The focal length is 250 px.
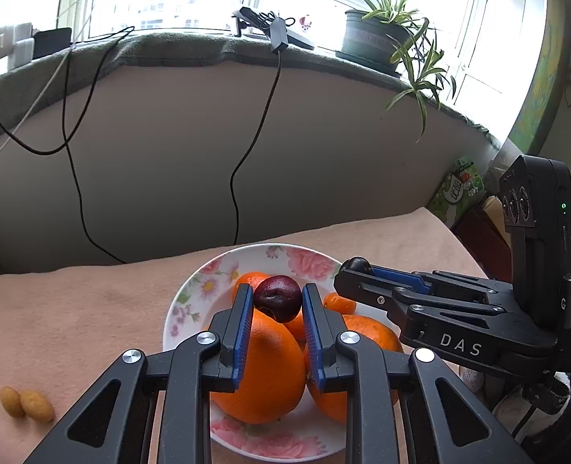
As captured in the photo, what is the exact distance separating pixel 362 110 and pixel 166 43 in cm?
31.9

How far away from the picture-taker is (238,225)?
430 millimetres

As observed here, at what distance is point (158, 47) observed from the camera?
0.613ft

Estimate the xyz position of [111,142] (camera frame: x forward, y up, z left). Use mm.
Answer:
(232, 108, 210)

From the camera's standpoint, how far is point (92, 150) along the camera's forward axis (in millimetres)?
223

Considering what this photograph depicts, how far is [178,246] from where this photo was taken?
399 millimetres

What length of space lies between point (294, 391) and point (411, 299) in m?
0.079

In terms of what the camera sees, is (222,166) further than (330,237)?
Yes

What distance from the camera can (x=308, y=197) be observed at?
0.464 meters

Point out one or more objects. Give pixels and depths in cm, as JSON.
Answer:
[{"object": "pink cloth", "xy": [81, 314], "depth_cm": 15.0}, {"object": "reddish-dark plum", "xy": [277, 297], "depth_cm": 11.0}, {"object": "floral plate", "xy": [218, 274], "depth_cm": 19.3}]

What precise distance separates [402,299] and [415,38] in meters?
0.381

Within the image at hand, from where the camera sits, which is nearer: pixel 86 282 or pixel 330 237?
pixel 86 282

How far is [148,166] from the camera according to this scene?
28.0cm

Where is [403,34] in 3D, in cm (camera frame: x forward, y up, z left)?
(29.8, 35.0, -21.5)

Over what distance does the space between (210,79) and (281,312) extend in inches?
10.53

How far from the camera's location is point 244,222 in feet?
1.416

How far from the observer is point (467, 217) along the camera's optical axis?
2.151ft

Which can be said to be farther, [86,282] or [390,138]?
[390,138]
